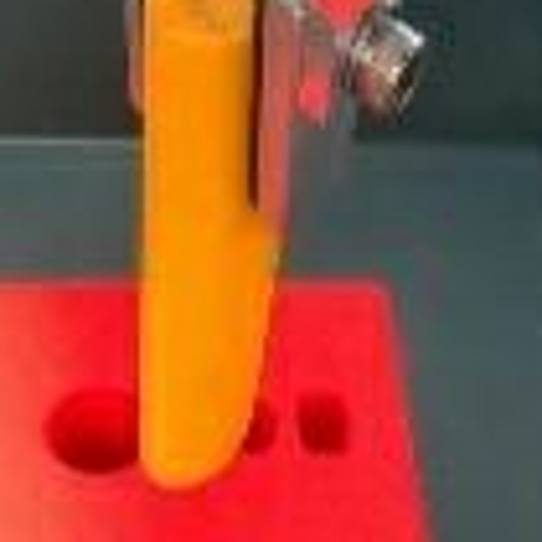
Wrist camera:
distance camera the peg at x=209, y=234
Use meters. 0.145
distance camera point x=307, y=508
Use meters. 0.268
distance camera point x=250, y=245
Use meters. 0.151
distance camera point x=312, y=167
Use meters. 0.134
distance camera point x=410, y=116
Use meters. 0.419
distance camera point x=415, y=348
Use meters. 0.367
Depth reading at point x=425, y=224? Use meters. 0.403
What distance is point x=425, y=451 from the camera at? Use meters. 0.342
